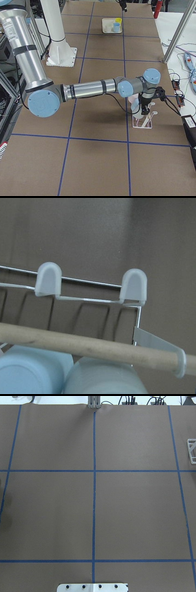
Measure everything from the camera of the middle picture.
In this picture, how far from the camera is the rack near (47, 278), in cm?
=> 16.6 centimetres
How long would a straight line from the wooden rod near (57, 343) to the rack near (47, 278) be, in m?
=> 0.051 metres
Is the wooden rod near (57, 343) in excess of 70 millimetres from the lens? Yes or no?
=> yes
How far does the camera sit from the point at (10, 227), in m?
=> 0.327 metres
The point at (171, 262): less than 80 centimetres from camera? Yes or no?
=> yes
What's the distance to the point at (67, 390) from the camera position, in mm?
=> 156 millimetres
